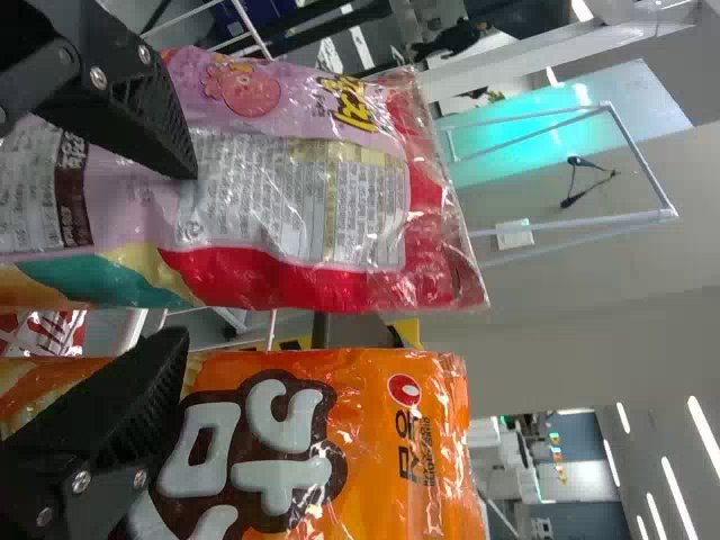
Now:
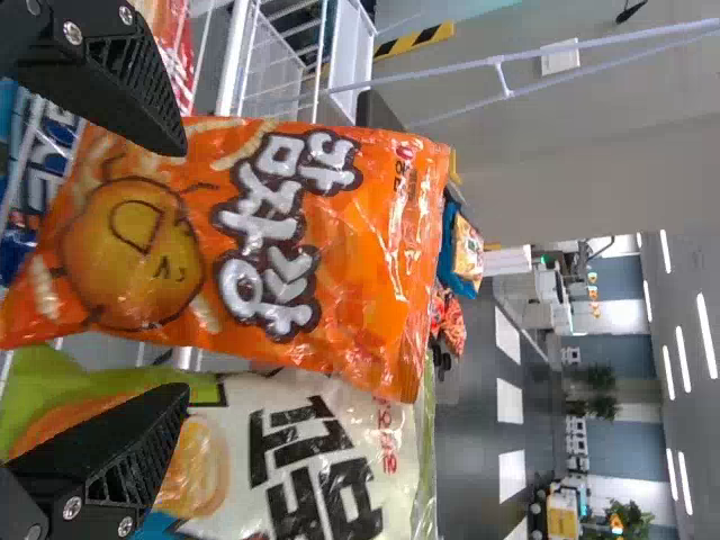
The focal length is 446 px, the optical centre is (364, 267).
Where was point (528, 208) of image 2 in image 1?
[494, 380]
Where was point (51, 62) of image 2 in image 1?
moved
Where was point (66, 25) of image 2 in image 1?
moved
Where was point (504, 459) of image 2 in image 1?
out of view
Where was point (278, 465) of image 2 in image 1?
out of view
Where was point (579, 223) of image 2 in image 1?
[548, 395]
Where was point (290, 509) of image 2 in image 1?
out of view
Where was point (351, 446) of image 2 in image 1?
out of view
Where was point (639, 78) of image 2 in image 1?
[592, 257]
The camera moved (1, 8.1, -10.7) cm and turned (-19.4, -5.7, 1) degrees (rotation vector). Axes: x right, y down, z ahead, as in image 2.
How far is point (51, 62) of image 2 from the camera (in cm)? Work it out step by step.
In image 1: it moved, so can't triangulate
Depth by eye ≈ 12.0 cm
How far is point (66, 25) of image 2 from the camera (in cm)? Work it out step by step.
In image 1: it moved, so can't triangulate
Depth by eye ≈ 11.5 cm
